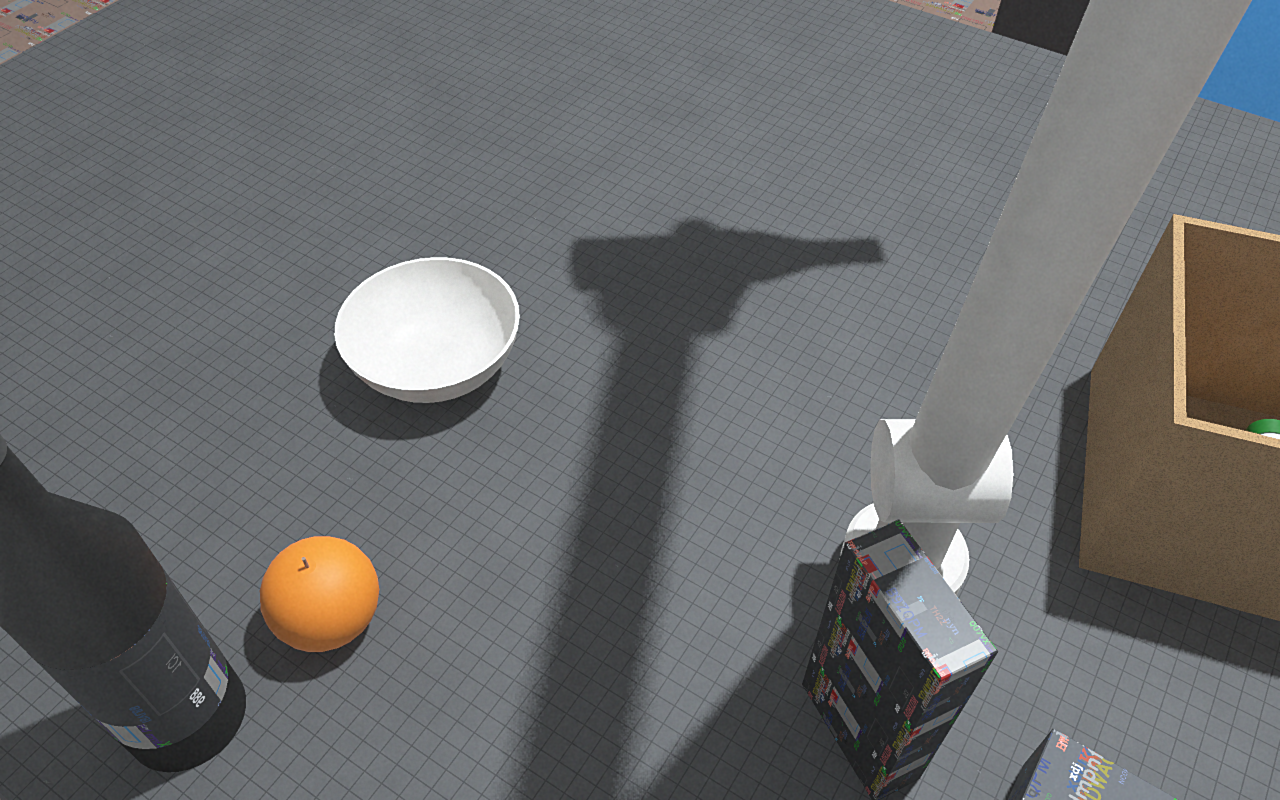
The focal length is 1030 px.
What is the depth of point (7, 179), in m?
1.018
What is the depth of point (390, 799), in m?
0.639
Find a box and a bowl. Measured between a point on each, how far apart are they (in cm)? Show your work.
Box: at (893, 659), depth ≈ 54.1 cm
Bowl: at (428, 328), depth ≈ 88.6 cm
Offset across the image ≈ 37.3 cm
Depth offset = 88.6 - 54.1 = 34.5 cm
Distance = sqrt(offset across the image^2 + depth offset^2) = sqrt(37.3^2 + 34.5^2) = 50.8 cm
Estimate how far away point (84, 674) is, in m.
0.538
